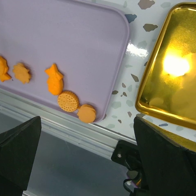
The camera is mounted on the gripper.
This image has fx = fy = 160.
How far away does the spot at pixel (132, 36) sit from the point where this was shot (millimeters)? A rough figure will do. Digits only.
248

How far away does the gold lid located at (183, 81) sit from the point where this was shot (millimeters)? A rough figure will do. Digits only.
258

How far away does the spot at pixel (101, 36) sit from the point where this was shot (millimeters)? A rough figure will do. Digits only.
258

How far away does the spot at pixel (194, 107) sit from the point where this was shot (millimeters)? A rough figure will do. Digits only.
273

